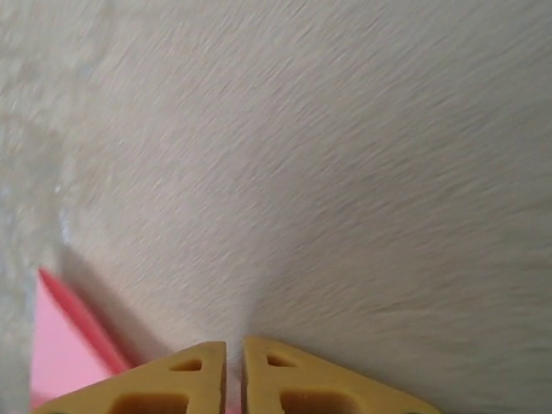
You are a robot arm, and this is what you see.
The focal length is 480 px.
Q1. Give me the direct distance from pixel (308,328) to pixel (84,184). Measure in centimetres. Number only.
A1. 7.2

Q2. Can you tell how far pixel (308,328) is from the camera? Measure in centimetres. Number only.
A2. 8.6

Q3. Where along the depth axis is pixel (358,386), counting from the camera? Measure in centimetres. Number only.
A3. 7.4

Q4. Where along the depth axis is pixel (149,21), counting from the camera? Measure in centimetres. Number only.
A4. 9.5

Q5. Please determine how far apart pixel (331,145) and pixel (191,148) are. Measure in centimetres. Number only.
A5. 3.2

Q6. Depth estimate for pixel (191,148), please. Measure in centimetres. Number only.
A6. 9.5

